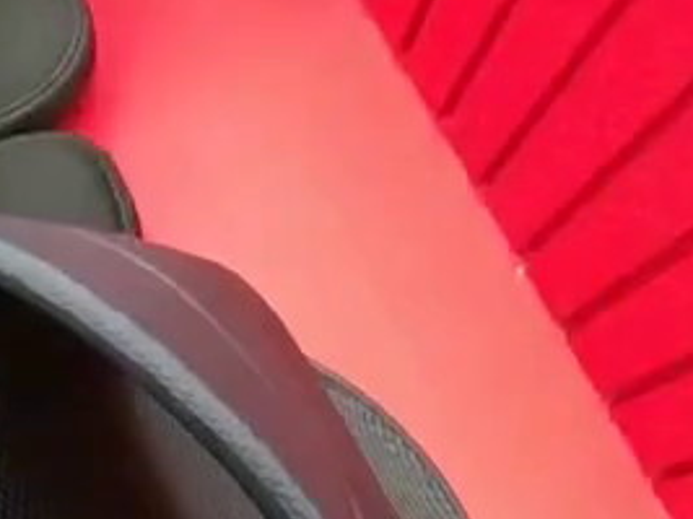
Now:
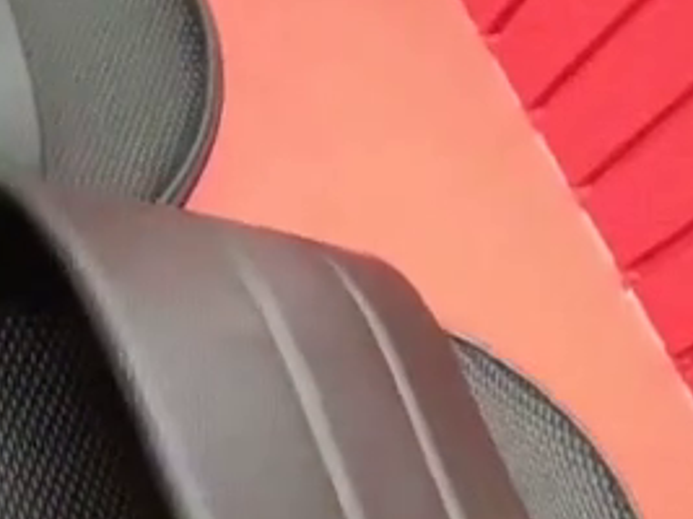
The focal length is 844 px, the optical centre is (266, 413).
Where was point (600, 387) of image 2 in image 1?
[484, 366]
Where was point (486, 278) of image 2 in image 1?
[384, 295]
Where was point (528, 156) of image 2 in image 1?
[437, 164]
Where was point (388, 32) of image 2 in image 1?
[308, 83]
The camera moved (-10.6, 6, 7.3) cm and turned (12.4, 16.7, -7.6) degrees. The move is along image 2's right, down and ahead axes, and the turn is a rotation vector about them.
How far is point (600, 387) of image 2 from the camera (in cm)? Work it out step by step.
Same point in image 1: (484, 366)
Lens distortion: small
With the camera's turn undone = (484, 366) rotated by (-12.4, -16.7, 7.6) degrees = (226, 562)
Shift in x = 226 - 600 = -374 px
Pixels from centre = 226 - 266 = -40 px
Depth = (focal length * move right - pixels from centre * move ahead) / shift = (844 * (-10.6) - (-40) * 7.3) / (-374) = (-8946.4 - (-292)) / (-374) = -8654.4 / (-374) = 23.1 cm
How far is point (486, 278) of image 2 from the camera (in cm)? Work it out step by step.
Same point in image 1: (384, 295)
Lens distortion: small
With the camera's turn undone = (384, 295) rotated by (-12.4, -16.7, 7.6) degrees = (138, 479)
Shift in x = 138 - 486 = -348 px
Pixels from centre = 138 - 266 = -128 px
Depth = (focal length * move right - pixels from centre * move ahead) / shift = (844 * (-10.6) - (-128) * 7.3) / (-348) = (-8946.4 - (-934.4)) / (-348) = -8012 / (-348) = 23.0 cm
